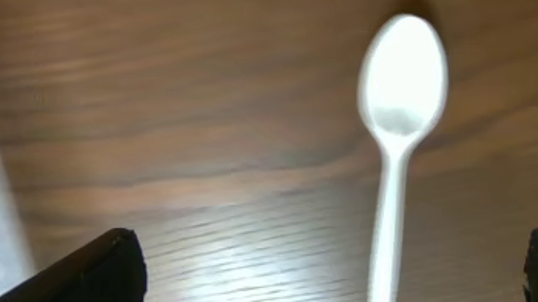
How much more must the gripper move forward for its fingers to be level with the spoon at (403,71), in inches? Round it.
6 in
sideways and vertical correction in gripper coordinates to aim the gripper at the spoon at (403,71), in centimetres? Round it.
4 cm right, then 2 cm down
